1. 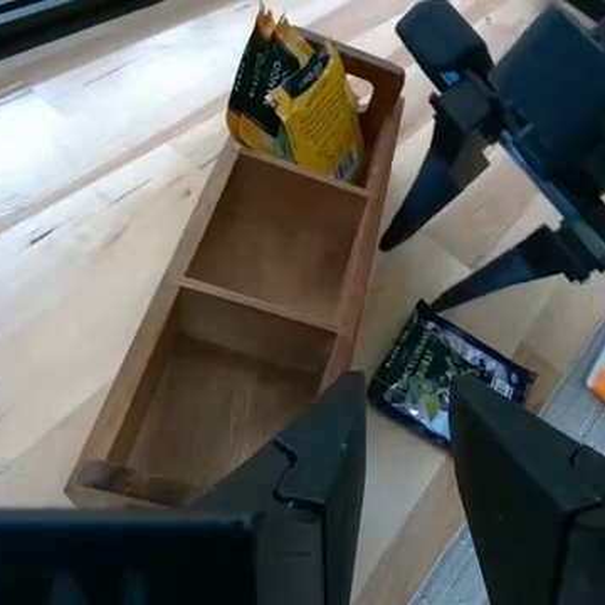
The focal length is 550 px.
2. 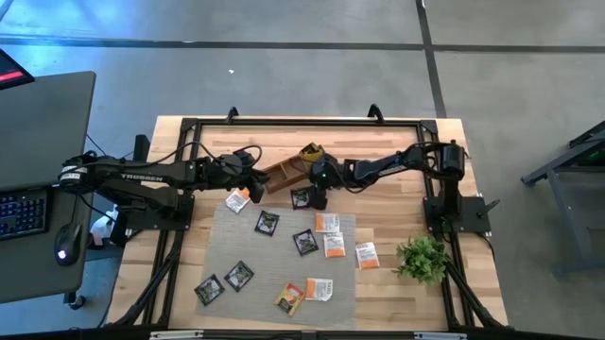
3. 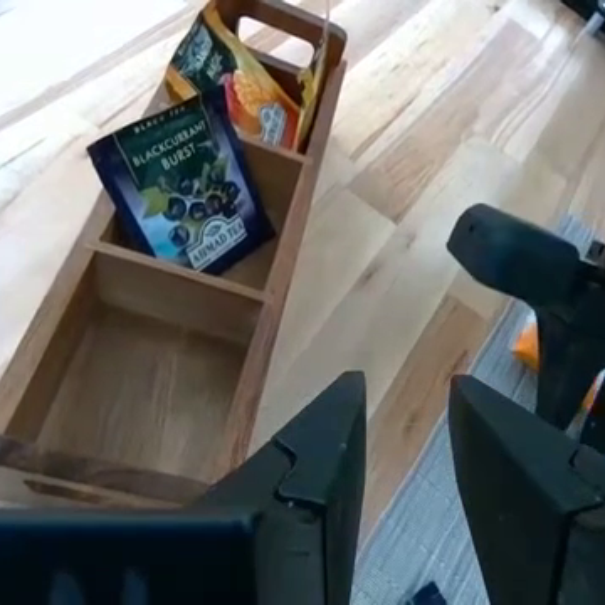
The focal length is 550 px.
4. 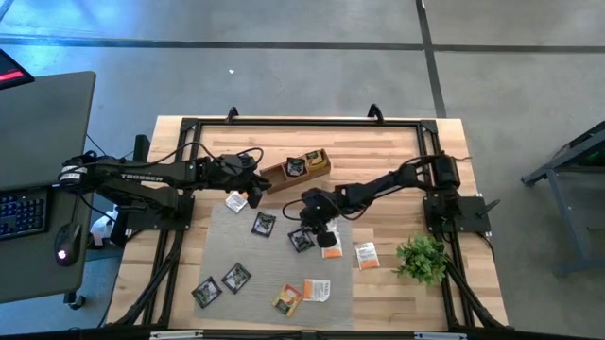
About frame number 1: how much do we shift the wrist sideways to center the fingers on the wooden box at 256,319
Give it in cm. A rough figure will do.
Left by 6 cm.
